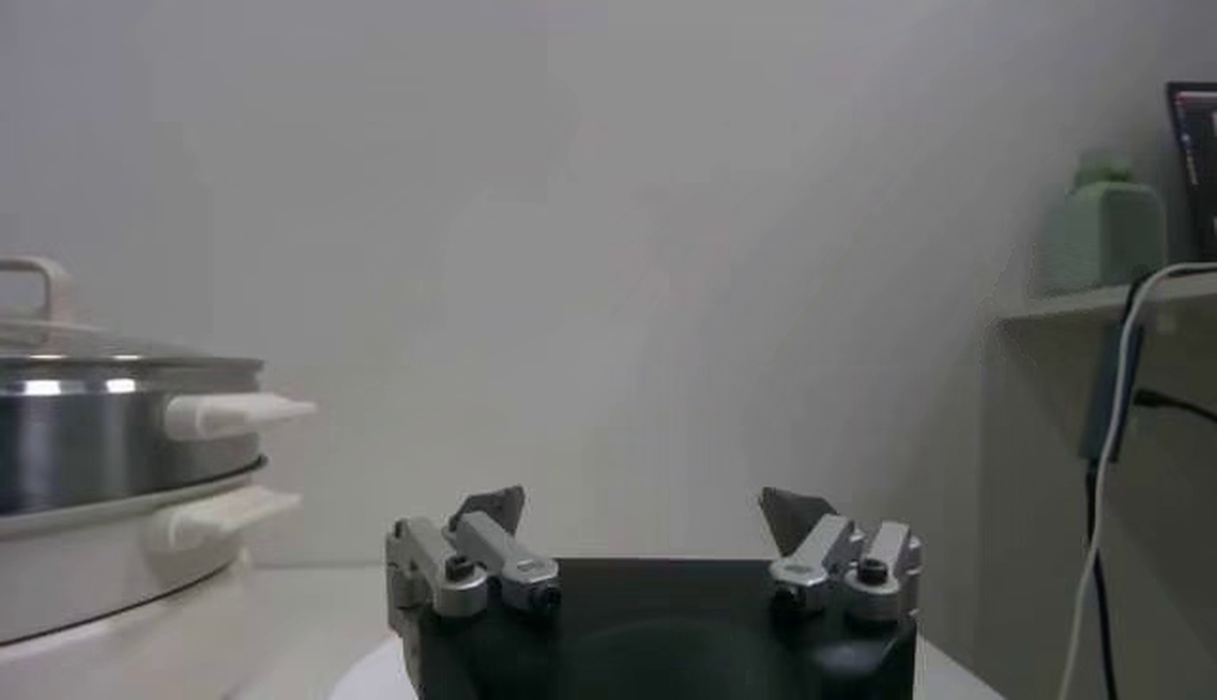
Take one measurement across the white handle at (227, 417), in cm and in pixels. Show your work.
True span: about 7.4 cm
Edges: (164, 417), (297, 417)
Span in the image = 297 - 164 = 133 px
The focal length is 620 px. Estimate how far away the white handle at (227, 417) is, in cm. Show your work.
Distance from the camera = focal length * true span / span in the image = 620 * 7.4 / 133 = 34.5 cm
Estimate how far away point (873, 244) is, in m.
0.78
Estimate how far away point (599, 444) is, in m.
0.73
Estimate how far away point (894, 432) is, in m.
0.78
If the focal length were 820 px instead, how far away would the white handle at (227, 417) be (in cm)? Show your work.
Distance from the camera = focal length * true span / span in the image = 820 * 7.4 / 133 = 45.6 cm
